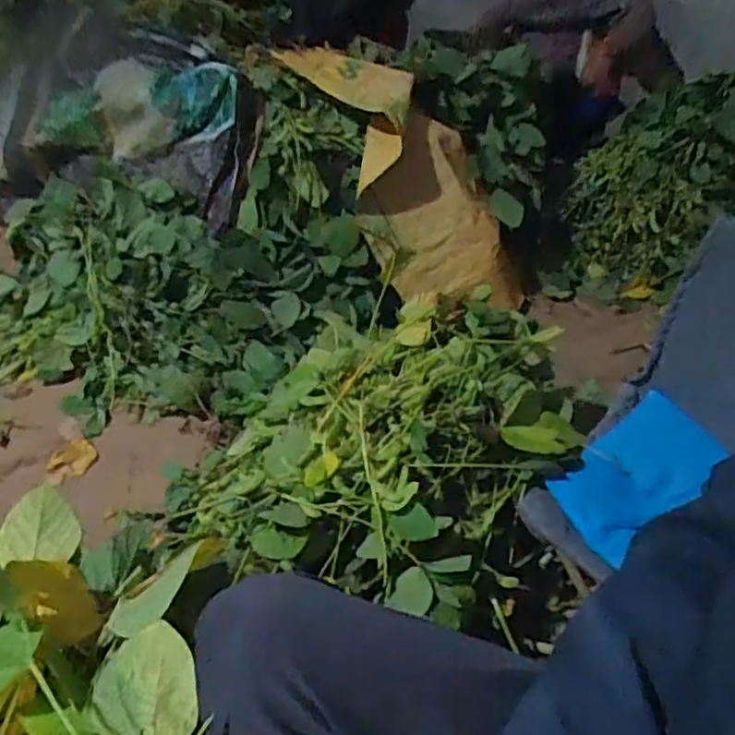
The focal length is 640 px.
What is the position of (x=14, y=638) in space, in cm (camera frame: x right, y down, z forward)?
(-23.5, 18.0, 42.5)

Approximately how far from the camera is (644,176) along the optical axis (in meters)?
1.903

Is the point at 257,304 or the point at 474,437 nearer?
the point at 474,437

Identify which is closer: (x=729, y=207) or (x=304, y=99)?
(x=304, y=99)

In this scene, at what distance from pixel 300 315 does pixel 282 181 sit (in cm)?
33.7

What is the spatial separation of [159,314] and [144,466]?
0.380 meters

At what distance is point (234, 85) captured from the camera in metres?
1.528

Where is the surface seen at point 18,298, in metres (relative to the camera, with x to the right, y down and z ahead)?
(-0.840, -0.166, 1.537)

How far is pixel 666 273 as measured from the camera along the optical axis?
6.221 feet

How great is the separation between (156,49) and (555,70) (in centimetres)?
127.8

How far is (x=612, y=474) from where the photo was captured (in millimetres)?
871

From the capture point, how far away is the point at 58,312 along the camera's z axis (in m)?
1.412

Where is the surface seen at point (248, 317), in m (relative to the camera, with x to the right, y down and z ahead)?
(-0.276, -0.117, 1.483)

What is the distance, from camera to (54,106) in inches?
67.16

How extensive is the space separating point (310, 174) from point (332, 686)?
4.320ft

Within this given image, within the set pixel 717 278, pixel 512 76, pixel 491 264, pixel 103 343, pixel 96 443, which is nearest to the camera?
pixel 717 278

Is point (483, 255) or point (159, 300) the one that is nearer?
point (159, 300)

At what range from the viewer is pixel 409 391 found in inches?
35.36

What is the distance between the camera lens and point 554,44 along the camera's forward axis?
2131 mm

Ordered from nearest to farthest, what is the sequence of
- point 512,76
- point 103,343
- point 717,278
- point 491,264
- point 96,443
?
point 717,278 < point 96,443 < point 103,343 < point 491,264 < point 512,76

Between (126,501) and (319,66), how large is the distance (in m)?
1.092

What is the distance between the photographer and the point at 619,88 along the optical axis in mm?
2459

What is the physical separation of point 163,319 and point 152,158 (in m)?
0.456
